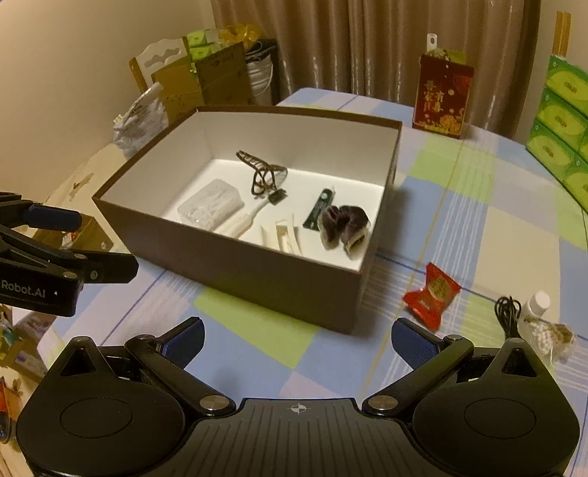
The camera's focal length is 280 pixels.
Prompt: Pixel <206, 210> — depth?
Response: 38.0 centimetres

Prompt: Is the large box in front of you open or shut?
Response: Open

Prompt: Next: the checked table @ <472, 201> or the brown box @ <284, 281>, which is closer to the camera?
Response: The brown box

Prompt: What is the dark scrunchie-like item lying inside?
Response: The big box with a white interior

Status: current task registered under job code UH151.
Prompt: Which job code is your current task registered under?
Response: The current task is registered under job code UH151.

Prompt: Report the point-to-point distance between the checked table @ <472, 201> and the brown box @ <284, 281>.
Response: 32.6 centimetres

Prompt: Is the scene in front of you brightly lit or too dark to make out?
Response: Brightly lit

